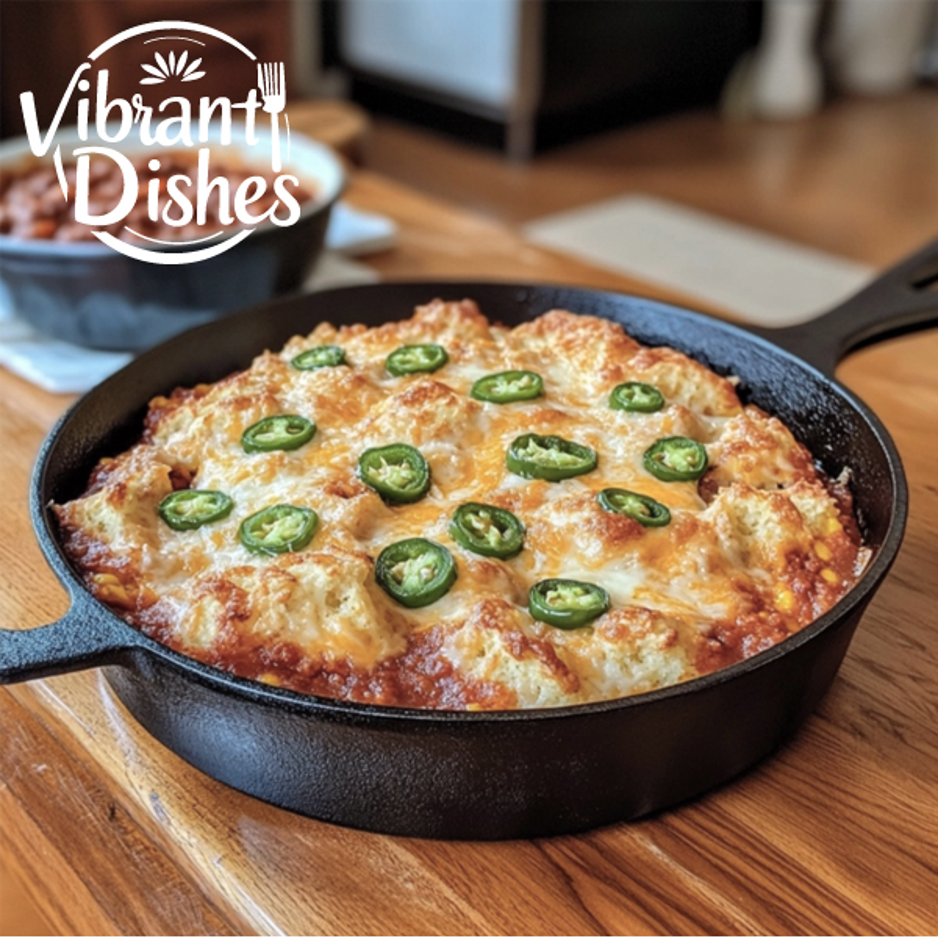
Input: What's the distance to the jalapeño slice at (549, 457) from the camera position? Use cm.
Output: 64.1 cm from the camera.
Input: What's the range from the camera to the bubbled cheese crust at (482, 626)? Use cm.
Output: Around 56.6 cm.
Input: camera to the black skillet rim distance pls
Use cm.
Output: It's roughly 51.2 cm from the lens.
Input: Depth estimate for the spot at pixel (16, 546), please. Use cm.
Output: The spot at pixel (16, 546) sits about 69.6 cm away.
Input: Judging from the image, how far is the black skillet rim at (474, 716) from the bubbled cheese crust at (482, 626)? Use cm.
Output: 5.8 cm
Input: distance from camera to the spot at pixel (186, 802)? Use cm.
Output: Roughly 57.1 cm from the viewpoint.
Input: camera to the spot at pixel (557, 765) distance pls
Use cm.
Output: Roughly 53.4 cm from the viewpoint.
